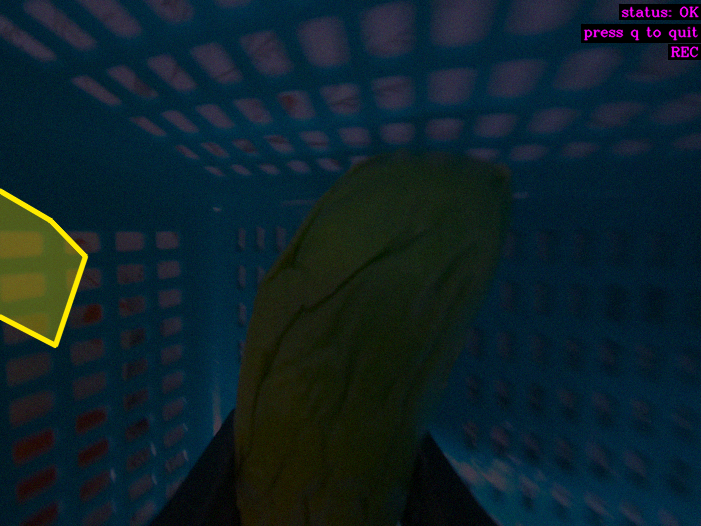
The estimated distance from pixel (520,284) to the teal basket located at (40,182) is 0.145 m.
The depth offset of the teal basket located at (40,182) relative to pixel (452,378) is -0.038 m.
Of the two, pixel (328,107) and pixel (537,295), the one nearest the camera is pixel (328,107).
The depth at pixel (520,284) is 0.101 m.
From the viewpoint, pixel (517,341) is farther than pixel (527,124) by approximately 0.033 m.
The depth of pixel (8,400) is 0.074 m.
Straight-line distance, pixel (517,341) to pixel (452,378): 0.024 m.
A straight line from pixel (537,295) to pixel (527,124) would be 0.053 m long.
